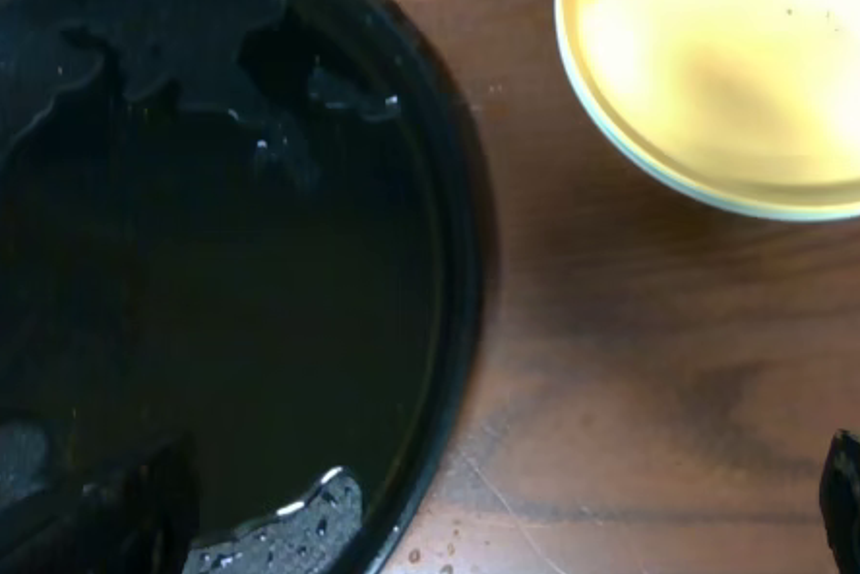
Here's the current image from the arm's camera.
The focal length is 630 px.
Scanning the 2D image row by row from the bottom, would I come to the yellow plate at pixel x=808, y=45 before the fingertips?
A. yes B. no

B

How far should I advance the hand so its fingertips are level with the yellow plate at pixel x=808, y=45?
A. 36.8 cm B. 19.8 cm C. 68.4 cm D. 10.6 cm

B

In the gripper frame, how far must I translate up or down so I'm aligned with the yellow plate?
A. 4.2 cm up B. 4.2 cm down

A

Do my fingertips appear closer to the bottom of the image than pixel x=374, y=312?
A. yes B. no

A

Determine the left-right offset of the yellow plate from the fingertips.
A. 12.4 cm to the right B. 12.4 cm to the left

A

